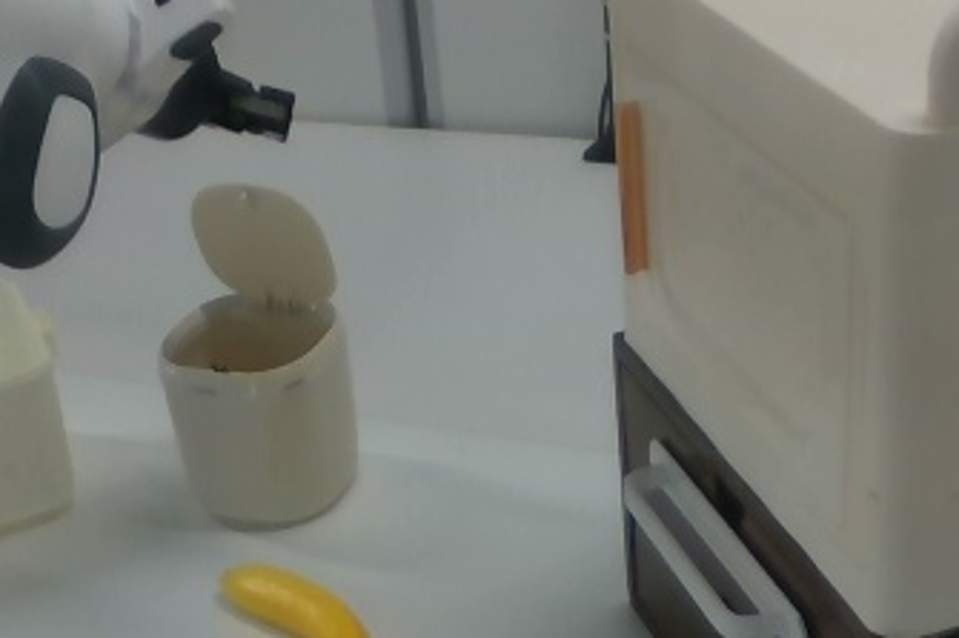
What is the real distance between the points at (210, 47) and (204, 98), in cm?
3.3
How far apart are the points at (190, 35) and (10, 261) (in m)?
0.17
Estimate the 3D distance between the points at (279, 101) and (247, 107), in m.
0.02
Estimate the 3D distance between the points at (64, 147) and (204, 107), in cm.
16.0
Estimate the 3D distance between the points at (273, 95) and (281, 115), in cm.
1.6
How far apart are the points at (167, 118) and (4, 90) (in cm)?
16.1
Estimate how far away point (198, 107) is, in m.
1.07
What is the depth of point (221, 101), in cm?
108.5
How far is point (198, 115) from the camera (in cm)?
107.7
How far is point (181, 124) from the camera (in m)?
1.07
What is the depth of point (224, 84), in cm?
108.3
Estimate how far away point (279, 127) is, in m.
1.10
